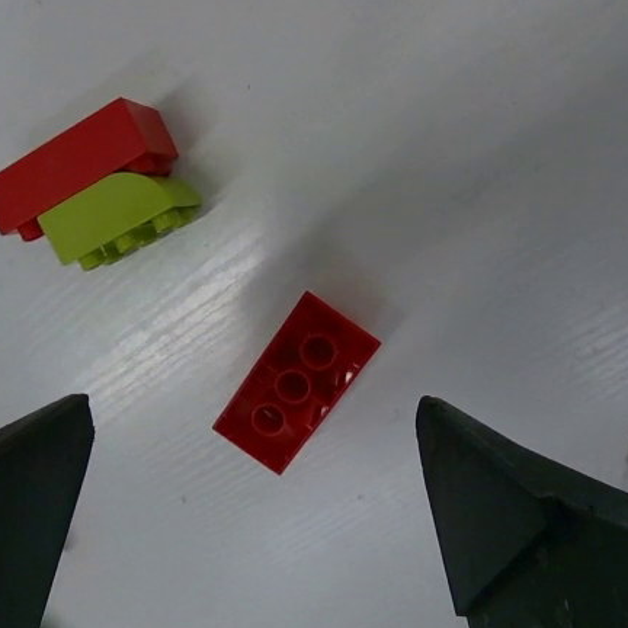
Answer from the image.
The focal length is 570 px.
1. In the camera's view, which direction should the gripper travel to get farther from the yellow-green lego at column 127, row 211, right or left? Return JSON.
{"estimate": "right"}
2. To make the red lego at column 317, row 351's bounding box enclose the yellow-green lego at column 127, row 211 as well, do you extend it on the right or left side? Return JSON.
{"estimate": "left"}
